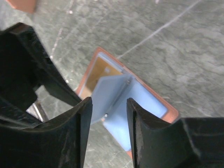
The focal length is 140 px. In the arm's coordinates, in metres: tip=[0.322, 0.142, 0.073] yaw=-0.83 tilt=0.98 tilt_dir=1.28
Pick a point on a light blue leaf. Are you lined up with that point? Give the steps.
Light blue leaf: at (108, 92)
Spot straight below the gripper: (138, 91)
Error right in the picture ≈ -0.027 m
Error up in the picture ≈ 0.000 m
Picture right, in the arm's axes = (cos(yaw), sin(yaw)) = (cos(-0.83), sin(-0.83)) = (0.675, -0.738)
Picture up, in the arm's axes = (-sin(yaw), cos(yaw)) = (0.738, 0.675)
Move = error right × picture right + error up × picture up = -0.027 × (0.675, -0.738) + 0.000 × (0.738, 0.675) = (-0.018, 0.020) m
Target = tip + move = (0.322, 0.142) + (-0.018, 0.020) = (0.304, 0.162) m
Length of the move = √((-0.018)² + 0.020²) = 0.027 m
Lined up (within 0.02 m)? 0.027 ≥ 0.02, so no
